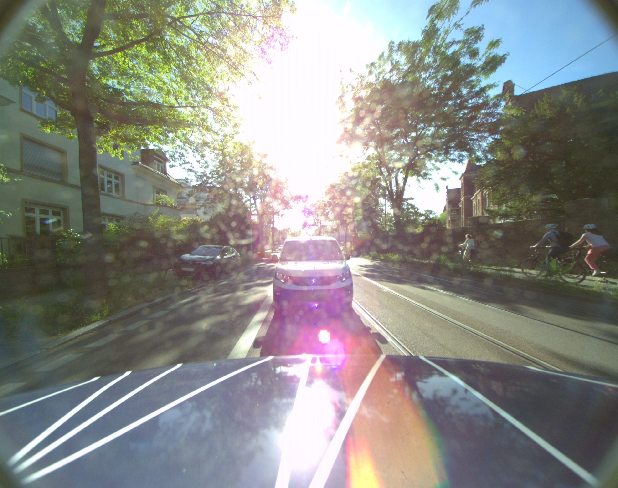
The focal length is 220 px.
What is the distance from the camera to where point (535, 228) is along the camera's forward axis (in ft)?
31.3

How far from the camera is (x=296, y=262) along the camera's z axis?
6.35 metres

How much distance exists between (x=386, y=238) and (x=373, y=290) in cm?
1909

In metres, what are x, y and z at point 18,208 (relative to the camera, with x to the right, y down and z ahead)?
(-13.80, -1.78, 10.26)

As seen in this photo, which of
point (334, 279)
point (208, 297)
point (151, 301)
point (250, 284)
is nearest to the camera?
point (334, 279)

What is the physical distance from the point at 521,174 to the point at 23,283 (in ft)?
80.5

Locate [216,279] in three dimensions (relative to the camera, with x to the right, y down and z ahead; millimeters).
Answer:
(-4396, 1569, 10166)

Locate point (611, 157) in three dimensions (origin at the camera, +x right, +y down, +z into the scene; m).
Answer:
(14.57, -4.29, 10.48)

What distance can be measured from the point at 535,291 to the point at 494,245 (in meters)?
6.18

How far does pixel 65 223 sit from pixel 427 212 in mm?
82899

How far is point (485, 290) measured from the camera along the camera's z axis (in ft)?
24.5

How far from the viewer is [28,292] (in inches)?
258

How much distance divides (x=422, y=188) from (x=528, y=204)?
8211 mm

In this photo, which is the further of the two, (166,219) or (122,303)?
(166,219)

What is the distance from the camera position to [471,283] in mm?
8581

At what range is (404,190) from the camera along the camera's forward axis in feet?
46.2

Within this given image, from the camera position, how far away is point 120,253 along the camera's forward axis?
32.7 ft

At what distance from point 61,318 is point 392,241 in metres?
24.9

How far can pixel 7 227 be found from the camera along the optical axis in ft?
32.3

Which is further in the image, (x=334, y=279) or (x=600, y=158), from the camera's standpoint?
(x=600, y=158)

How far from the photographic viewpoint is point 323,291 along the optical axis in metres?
4.26

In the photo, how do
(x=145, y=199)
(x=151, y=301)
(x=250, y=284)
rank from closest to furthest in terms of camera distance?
(x=151, y=301) < (x=250, y=284) < (x=145, y=199)

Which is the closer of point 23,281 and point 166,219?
point 23,281
